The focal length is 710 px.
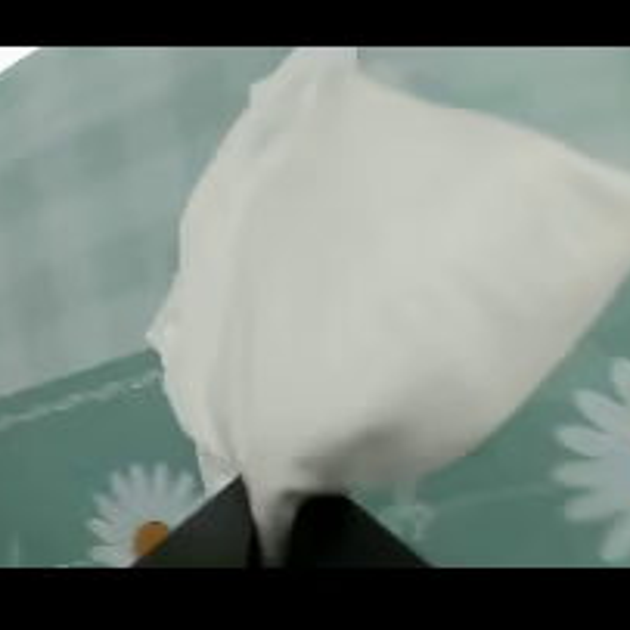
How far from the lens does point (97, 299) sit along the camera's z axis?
48.4 cm

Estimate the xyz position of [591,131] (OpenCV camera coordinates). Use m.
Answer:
(0.130, -0.086, 0.351)

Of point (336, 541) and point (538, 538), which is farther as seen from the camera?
point (538, 538)

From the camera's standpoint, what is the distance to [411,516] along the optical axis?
15.52 inches

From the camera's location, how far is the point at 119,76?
465 mm

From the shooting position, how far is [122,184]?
1.548 ft

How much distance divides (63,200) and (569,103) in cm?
33.0

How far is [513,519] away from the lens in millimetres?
373

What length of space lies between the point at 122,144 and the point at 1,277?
0.14m

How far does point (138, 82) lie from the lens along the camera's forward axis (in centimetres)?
46.0

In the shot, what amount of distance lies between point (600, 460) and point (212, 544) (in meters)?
0.27

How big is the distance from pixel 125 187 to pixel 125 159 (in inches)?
0.72

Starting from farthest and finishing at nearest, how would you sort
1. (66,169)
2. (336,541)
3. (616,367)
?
(66,169) → (616,367) → (336,541)

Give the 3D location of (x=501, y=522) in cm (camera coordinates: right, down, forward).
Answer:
(9.7, 10.9, 37.5)

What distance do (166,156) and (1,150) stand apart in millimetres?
147

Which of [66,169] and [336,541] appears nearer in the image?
[336,541]

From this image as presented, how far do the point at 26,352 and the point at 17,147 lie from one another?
149 millimetres

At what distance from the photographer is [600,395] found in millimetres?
353

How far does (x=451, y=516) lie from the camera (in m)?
0.39

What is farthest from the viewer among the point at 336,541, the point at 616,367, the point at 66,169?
the point at 66,169

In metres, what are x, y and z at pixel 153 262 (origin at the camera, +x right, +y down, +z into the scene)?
(-0.106, -0.035, 0.464)

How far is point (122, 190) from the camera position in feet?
1.55

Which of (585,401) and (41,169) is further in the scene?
(41,169)
